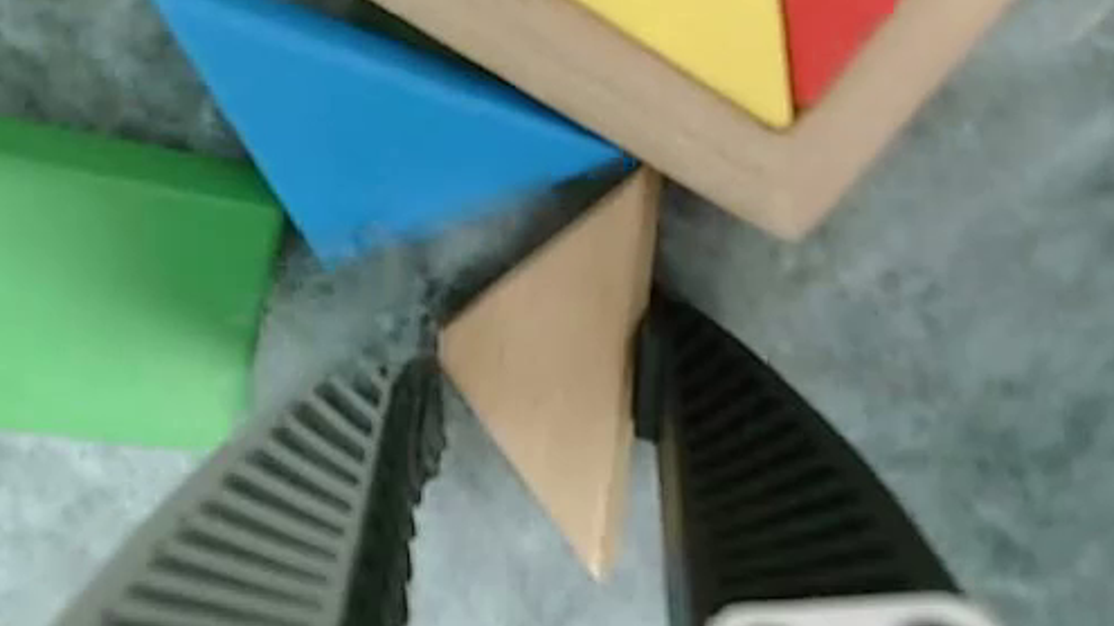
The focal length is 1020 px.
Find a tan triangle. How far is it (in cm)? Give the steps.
Position in the image: (554, 388)
Edge pixels: (439, 352), (632, 373)
Size in pixels = √((632 − 439)² + (373 − 352)²) = 194 px
Actual size ≈ 2.2 cm
Depth = focal length × actual size / size in pixels = 1020 × 2.2 / 194 = 11.6 cm
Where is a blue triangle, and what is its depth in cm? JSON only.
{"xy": [372, 113], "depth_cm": 9.3}
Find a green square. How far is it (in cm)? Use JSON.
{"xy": [73, 273], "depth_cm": 9.7}
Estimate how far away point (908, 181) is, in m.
0.108
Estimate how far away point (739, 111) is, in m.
0.093
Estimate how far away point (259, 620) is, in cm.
7.8
